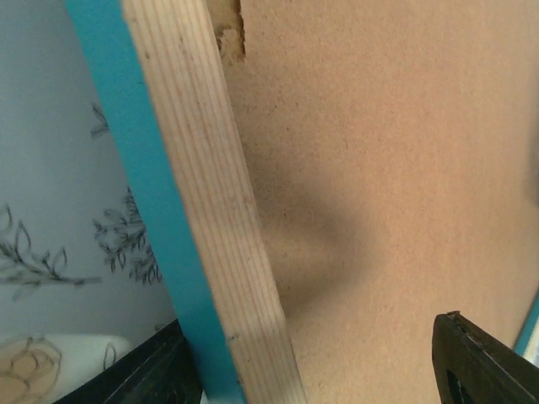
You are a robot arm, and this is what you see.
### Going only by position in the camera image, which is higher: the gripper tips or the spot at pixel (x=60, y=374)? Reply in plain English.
The gripper tips are higher in the camera image.

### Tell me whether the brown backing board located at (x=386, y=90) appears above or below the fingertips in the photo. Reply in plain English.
In the photo, the brown backing board located at (x=386, y=90) is above the fingertips.

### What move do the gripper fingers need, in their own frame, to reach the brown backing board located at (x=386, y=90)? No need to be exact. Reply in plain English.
The fingertips will meet the brown backing board located at (x=386, y=90) after a gripper-frame move of 3 cm to the right, 5 cm up and 8 cm forward.

